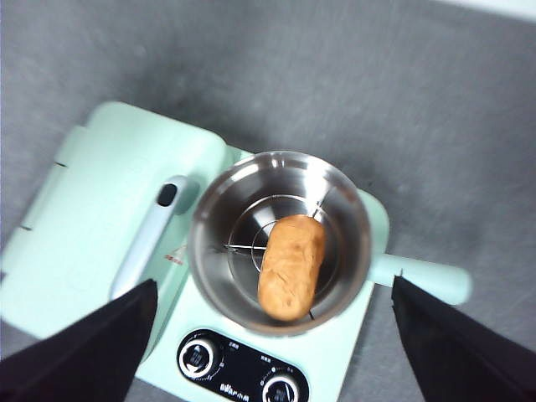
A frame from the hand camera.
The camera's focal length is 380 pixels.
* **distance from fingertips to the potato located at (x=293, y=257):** 18.2 cm.
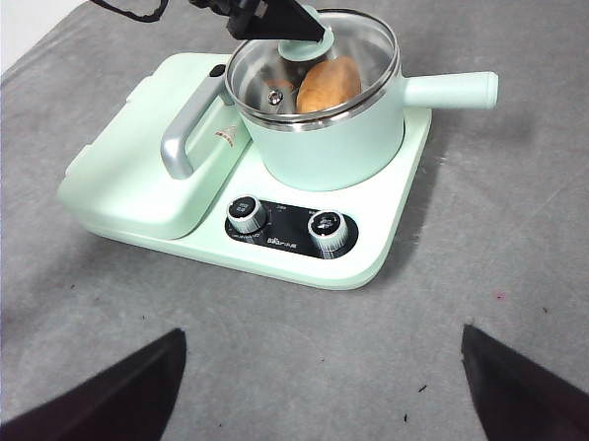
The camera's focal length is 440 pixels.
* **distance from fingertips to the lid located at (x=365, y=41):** 36.9 cm.
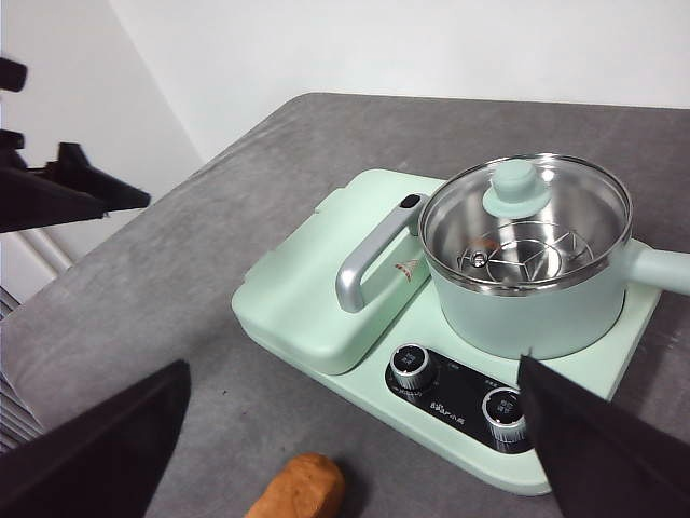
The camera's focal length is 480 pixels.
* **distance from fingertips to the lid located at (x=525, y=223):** 29.3 cm.
